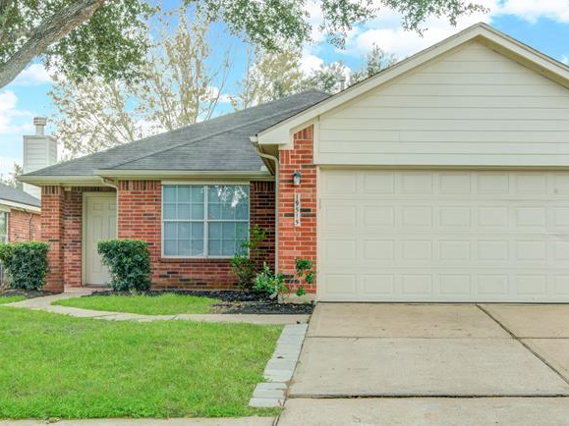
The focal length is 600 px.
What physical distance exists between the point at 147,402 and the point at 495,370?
3.17 meters

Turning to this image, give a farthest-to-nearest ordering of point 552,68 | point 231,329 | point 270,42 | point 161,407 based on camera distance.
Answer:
point 270,42
point 552,68
point 231,329
point 161,407

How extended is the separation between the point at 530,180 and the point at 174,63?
19844 mm

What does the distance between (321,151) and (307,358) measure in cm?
428

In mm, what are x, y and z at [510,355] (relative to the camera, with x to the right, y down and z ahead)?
(2345, 1483, 6073)

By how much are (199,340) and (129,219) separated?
6.59 meters

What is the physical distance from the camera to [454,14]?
10749 millimetres

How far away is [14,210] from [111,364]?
16.4m

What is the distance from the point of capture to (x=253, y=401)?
469cm

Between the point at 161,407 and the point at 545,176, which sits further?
the point at 545,176

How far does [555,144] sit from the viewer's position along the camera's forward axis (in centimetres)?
927

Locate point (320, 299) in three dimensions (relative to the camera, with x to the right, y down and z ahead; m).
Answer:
(0.59, 1.40, 9.64)

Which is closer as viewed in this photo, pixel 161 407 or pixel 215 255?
pixel 161 407

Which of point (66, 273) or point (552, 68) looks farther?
point (66, 273)

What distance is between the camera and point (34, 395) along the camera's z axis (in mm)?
4887

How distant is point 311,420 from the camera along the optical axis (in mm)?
4300

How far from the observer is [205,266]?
12.7 m

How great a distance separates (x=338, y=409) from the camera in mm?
4554

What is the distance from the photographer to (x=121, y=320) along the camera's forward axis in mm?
8463

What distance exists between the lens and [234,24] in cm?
1220

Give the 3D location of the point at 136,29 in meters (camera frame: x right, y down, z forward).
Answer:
(-2.98, -3.71, 12.48)

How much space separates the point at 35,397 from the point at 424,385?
3143 millimetres

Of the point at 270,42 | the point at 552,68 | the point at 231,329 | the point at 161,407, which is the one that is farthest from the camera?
the point at 270,42
